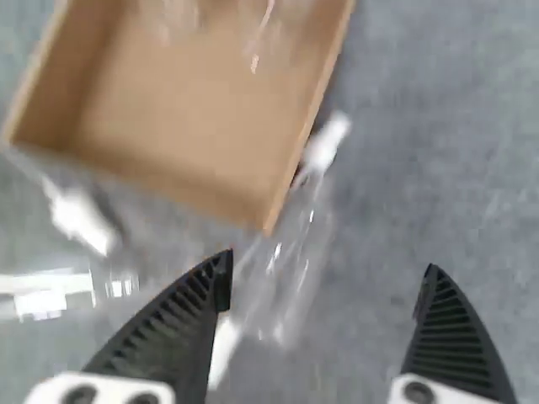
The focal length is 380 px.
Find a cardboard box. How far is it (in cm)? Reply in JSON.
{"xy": [169, 118], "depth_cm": 26.4}
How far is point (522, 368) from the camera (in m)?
0.274
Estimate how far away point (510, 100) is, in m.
0.296
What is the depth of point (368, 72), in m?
0.288
